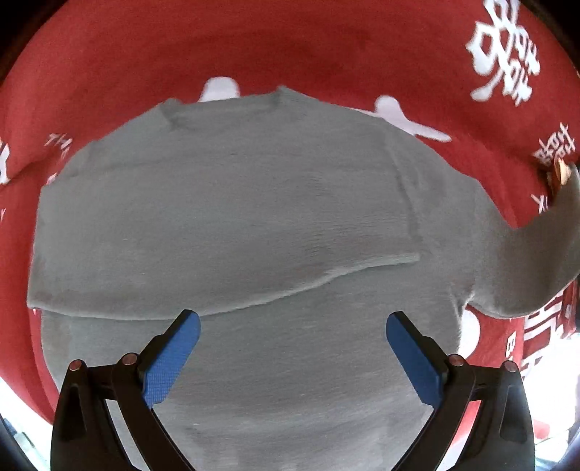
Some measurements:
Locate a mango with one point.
Mango not visible
Along the viewing direction, how far away is the small grey knit sweater near (x=254, y=217)? Say it as you would aloud.
Sixteen centimetres
How far do you reckon the spot at (x=356, y=201) is from the spot at (x=126, y=334)? Say it as you would aloud.
Twenty-one centimetres
